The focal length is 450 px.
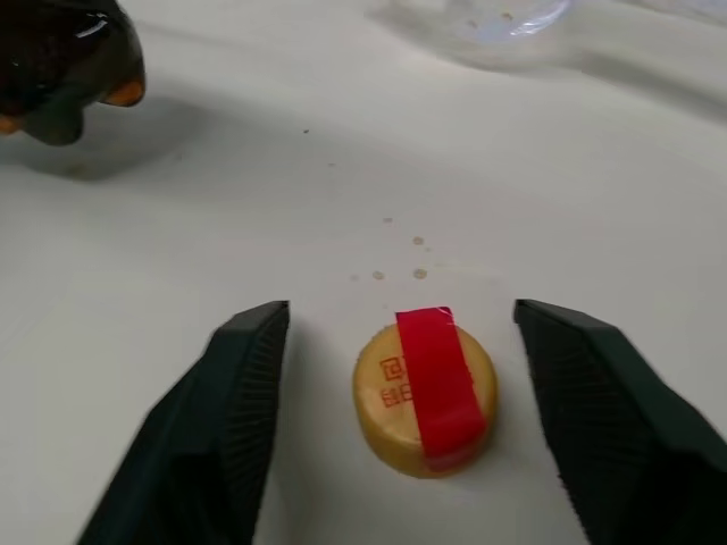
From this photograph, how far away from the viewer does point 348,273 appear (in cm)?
12.7

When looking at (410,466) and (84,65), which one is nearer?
(410,466)

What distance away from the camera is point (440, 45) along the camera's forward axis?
0.693ft

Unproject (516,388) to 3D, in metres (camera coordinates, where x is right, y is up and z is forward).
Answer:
(0.036, -0.027, 0.103)

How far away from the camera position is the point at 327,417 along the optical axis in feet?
0.330

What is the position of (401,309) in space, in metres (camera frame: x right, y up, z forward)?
(0.011, -0.010, 0.119)

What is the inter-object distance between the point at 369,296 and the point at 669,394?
7.2cm

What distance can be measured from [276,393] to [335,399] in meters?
0.021

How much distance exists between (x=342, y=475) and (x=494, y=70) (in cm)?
18.6

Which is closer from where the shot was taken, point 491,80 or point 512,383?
point 512,383

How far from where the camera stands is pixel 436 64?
0.207 metres

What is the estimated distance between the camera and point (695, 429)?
0.061 metres

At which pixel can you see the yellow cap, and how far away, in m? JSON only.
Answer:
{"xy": [424, 397], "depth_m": 0.087}

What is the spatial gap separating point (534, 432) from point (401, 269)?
0.176 ft

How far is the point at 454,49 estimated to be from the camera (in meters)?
0.210

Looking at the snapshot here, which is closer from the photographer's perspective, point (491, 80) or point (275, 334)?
point (275, 334)

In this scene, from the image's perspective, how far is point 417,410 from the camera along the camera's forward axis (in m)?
0.086

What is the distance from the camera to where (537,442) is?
96mm
